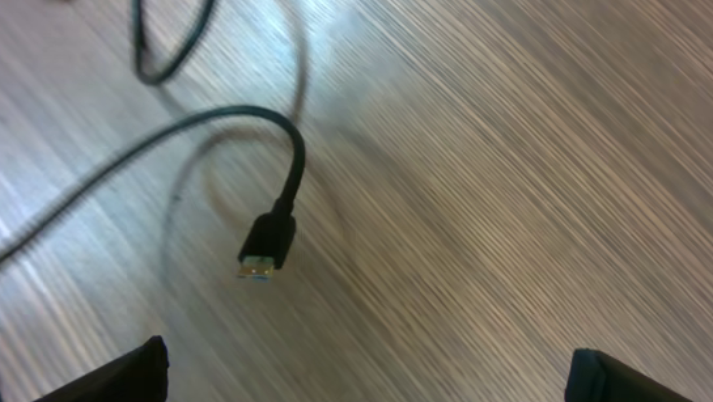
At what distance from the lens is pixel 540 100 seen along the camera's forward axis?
0.22m

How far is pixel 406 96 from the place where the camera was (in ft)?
0.75

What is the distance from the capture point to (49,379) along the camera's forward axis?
0.789 ft

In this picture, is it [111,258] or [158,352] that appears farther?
[111,258]

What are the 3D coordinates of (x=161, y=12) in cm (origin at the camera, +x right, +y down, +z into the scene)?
(-11.3, -11.0, 25.4)

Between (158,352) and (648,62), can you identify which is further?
(648,62)

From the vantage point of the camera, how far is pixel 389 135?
228 mm

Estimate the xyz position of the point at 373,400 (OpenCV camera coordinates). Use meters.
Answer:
(0.009, 0.102, 0.214)

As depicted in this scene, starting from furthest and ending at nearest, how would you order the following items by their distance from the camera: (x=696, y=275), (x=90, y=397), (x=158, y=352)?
1. (x=696, y=275)
2. (x=158, y=352)
3. (x=90, y=397)

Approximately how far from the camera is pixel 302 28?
0.791ft

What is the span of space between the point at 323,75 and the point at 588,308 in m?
0.18

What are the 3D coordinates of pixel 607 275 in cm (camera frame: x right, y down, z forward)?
(12.6, 3.7, 20.5)

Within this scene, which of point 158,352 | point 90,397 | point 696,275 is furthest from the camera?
point 696,275

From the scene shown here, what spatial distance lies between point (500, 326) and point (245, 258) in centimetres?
13.8

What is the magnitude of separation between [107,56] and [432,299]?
232 millimetres

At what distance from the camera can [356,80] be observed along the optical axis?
23.3cm

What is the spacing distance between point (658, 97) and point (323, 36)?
0.18m

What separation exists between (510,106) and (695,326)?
14.1 cm

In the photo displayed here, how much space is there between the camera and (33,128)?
25.8 centimetres

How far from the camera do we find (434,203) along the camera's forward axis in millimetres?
220

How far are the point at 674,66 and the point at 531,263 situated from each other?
125 mm

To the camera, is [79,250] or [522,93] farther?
[79,250]

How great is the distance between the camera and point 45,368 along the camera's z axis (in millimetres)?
241
